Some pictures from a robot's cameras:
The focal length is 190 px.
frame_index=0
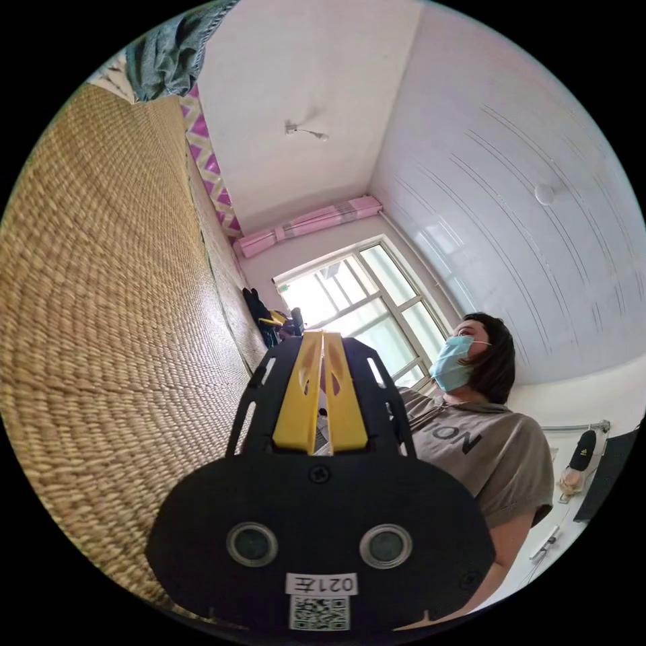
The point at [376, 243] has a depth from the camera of 2.7 m.
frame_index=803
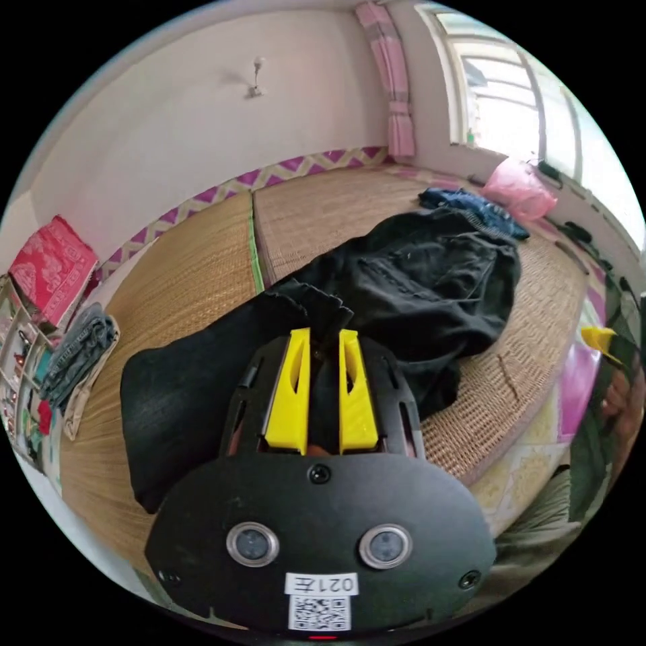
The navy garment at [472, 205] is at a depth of 0.4 m.
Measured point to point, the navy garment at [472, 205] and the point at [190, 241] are 1.2 m apart.
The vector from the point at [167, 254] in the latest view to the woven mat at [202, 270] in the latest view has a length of 0.6 m.
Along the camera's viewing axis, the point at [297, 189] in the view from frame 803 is 1.0 m out.
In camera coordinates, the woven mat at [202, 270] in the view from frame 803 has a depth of 0.5 m.
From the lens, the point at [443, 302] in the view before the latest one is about 2.4 m away.
